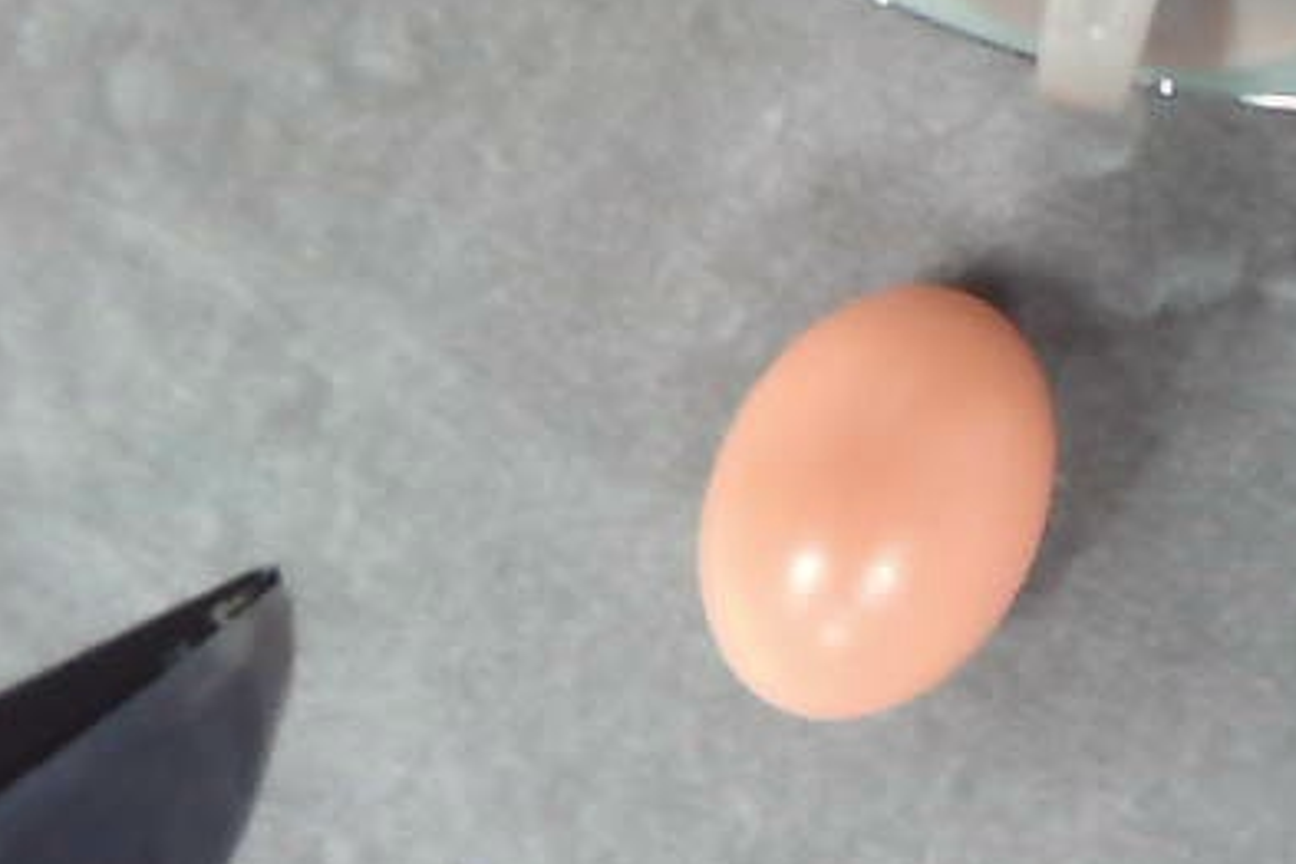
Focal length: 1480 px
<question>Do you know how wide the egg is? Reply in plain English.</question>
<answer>The egg is roughly 4 centimeters across.</answer>
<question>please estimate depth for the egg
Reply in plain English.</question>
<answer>The egg has a depth from the camera of 18 centimeters.</answer>
